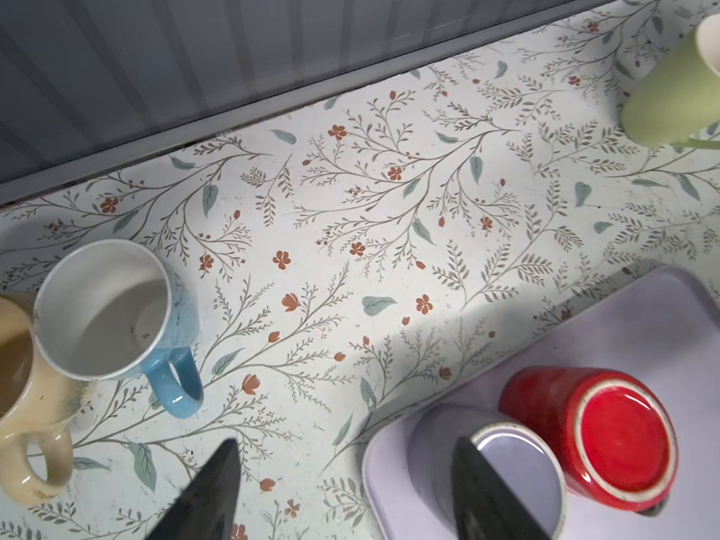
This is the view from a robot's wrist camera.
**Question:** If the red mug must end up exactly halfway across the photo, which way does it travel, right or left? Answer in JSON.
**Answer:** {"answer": "left"}

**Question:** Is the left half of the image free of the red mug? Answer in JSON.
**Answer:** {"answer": "yes"}

